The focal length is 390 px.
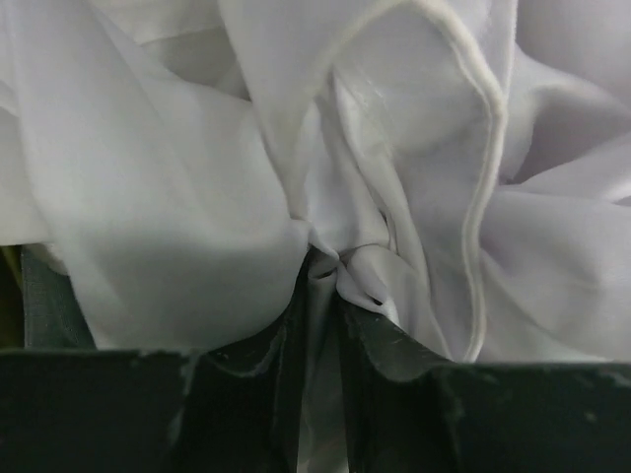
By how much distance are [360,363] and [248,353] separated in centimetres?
2.3

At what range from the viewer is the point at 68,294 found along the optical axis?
5.56 inches

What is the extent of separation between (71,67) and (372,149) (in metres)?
0.084

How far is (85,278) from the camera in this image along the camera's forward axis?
10.1 cm

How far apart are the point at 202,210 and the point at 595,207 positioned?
4.52 inches

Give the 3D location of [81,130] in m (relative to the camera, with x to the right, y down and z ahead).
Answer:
(-0.062, -0.028, 0.098)

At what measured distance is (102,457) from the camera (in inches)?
1.15

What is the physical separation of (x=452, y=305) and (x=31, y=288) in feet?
0.487

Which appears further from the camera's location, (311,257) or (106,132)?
(311,257)

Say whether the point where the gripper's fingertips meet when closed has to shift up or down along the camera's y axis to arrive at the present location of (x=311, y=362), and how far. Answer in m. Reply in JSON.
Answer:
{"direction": "down", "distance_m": 0.021}

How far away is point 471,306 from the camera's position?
0.402 ft

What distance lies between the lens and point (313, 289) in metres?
0.120

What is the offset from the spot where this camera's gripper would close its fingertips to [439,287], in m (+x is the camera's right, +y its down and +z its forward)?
(0.038, -0.003, -0.022)

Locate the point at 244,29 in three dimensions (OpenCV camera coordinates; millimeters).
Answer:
(-21, -57, 105)

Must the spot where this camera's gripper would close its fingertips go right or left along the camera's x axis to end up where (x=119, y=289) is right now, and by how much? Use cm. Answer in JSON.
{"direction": "left", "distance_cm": 5.5}

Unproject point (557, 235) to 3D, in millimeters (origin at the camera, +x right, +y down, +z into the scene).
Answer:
(71, -1, 115)

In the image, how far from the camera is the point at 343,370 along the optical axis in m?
0.110

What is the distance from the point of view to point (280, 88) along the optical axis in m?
0.106

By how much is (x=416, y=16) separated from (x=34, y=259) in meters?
0.149

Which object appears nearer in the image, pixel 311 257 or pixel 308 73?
pixel 308 73

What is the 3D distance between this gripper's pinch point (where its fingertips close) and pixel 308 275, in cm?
2.9

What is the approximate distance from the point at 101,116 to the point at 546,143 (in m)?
0.142

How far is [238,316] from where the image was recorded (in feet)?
0.362

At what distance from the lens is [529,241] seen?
0.391 ft
